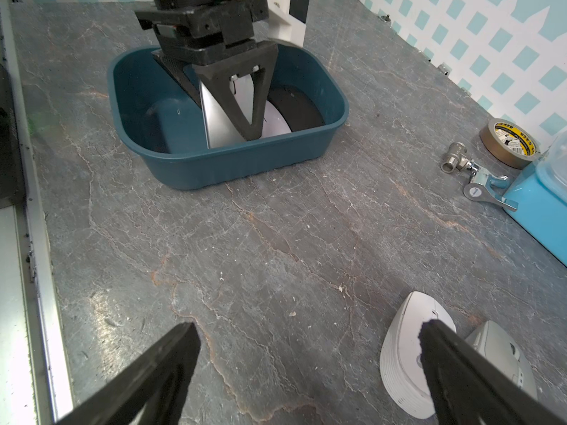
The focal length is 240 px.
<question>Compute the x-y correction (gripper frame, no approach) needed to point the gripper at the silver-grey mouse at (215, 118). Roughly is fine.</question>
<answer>9 cm left; 6 cm up.</answer>
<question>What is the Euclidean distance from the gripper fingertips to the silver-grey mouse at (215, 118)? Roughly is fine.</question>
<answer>19 cm.</answer>
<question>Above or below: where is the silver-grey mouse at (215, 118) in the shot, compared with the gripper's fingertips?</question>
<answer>Above.</answer>
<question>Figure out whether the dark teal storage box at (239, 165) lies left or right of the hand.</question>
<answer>Left.</answer>
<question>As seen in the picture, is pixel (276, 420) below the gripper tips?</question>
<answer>Yes.</answer>
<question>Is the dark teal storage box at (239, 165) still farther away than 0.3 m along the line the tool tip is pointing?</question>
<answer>No.</answer>
